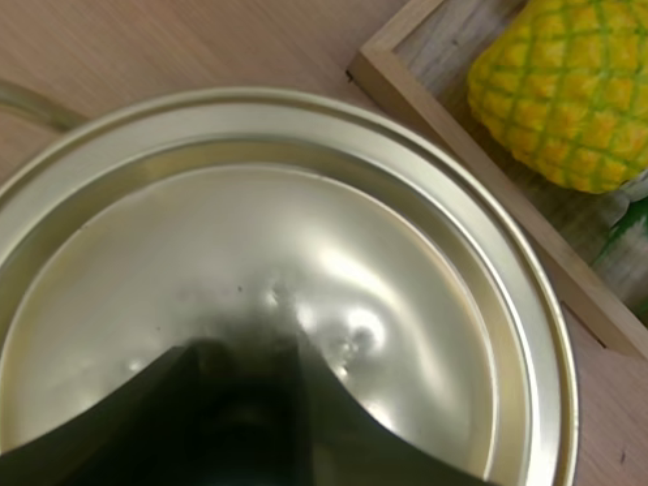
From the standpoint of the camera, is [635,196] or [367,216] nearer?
[367,216]

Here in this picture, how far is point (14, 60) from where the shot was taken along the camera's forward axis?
0.187 meters

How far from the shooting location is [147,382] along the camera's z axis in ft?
0.357

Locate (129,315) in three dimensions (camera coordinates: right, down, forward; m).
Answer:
(-0.053, 0.020, 0.135)

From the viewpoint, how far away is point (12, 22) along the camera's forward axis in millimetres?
186

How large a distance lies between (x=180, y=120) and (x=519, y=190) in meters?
0.122

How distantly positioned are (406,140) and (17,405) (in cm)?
12.5

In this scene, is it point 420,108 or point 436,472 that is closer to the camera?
point 436,472

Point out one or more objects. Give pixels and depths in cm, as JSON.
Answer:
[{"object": "black knob", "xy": [245, 480], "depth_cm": 11.5}, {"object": "lid", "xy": [271, 254], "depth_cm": 13.8}]

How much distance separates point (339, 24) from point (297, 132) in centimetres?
9.2

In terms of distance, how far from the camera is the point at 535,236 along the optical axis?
0.187m

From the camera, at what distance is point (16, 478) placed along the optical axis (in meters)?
0.066

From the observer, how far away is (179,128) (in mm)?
127

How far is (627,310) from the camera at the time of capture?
192mm

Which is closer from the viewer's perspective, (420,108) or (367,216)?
(367,216)

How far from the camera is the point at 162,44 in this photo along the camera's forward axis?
19.3 centimetres

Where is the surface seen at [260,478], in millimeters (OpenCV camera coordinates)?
(-15, 55, 115)
